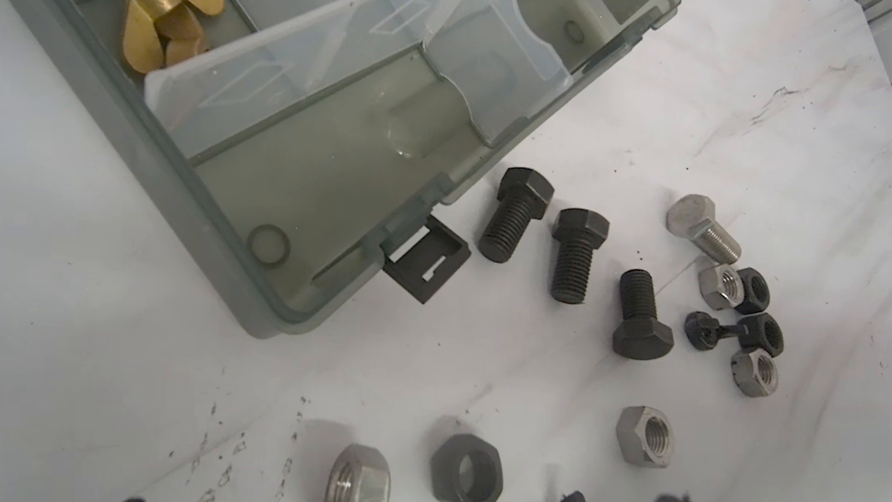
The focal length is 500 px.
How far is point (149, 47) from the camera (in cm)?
17.5
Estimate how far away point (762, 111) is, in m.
0.42
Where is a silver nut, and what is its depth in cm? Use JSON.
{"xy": [358, 489], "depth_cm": 15.3}
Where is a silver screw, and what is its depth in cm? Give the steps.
Pixel: (691, 224)
Opposite edges: (673, 204), (740, 249)
Size in the image = √((740 - 673)² + (249 - 204)²) = 81 px
Physical size ≈ 5.0 cm
Depth = focal length × physical size / size in the image = 500 × 5.0 / 81 = 30.9 cm
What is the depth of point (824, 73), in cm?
51.5
